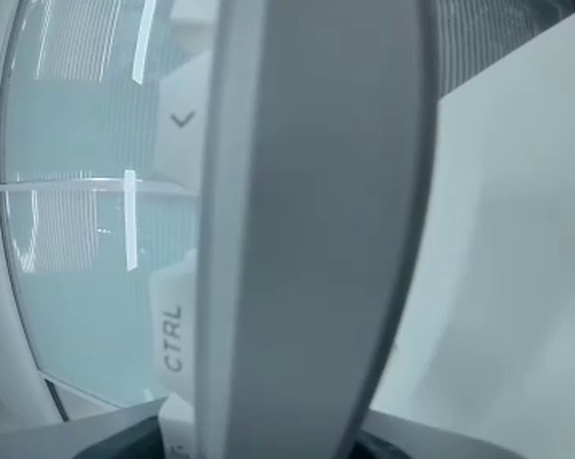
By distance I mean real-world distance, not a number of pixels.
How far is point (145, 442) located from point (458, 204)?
1.259 ft

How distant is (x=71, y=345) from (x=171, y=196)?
0.484 metres

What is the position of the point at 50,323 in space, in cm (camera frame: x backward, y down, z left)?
(-39.2, 20.9, 57.2)

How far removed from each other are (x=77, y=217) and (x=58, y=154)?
0.120m

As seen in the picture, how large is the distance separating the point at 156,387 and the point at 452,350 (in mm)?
556

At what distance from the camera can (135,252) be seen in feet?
1.075

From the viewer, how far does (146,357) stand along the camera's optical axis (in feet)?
1.286

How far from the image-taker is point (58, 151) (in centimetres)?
31.3

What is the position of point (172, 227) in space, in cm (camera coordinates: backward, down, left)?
(-32.6, -0.7, 16.5)

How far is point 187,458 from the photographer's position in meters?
0.051

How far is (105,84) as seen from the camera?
29.3 cm

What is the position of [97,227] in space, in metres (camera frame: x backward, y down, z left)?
(-0.338, -0.015, 0.319)

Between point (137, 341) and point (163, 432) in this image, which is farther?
point (137, 341)

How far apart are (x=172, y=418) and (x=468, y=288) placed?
314mm

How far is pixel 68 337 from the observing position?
0.396 m

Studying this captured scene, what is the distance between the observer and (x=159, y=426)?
0.054m

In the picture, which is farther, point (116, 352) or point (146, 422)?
point (116, 352)

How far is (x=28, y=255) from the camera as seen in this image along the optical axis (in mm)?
358

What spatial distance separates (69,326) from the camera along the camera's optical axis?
38.9cm

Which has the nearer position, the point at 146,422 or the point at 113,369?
the point at 146,422

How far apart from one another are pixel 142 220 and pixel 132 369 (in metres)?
0.347
